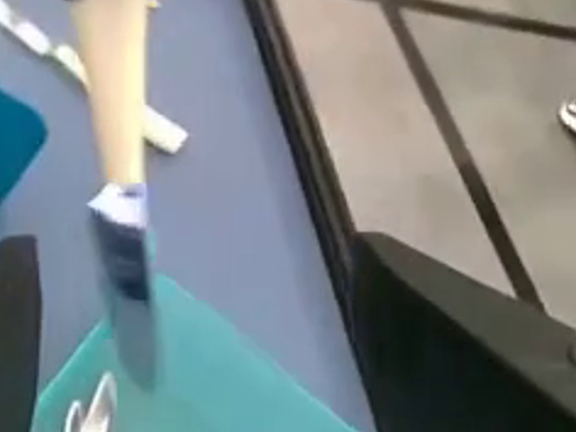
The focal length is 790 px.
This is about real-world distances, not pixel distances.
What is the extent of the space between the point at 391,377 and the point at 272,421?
0.372m

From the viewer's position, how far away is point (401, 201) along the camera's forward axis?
1994mm

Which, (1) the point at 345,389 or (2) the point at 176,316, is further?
(1) the point at 345,389

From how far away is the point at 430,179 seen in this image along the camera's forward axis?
2105 mm

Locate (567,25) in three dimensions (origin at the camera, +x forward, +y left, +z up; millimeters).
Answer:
(3000, -954, 672)

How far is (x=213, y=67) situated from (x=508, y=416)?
1.876ft

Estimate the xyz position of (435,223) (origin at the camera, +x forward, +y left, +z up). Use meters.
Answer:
(2.018, -0.337, -0.013)

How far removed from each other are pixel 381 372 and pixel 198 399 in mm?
381

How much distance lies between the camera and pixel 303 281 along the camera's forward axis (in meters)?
0.557

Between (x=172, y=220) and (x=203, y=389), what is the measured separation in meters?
0.116

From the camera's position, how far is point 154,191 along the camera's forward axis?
0.530 meters

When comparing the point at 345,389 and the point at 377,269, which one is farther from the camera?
the point at 345,389

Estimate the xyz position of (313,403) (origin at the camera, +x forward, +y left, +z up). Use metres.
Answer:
(0.439, -0.011, -0.098)

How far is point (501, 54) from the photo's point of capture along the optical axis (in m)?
2.647

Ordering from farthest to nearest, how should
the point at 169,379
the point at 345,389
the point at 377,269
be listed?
the point at 345,389, the point at 169,379, the point at 377,269

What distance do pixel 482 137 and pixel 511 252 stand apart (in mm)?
376

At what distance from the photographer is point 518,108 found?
8.236 ft

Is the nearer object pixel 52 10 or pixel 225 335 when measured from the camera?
pixel 225 335

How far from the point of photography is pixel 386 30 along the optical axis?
2.408 meters

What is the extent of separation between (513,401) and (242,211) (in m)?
0.489

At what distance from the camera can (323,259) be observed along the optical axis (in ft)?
1.895

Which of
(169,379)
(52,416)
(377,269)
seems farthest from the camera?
(169,379)

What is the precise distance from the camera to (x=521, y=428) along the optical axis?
0.076m
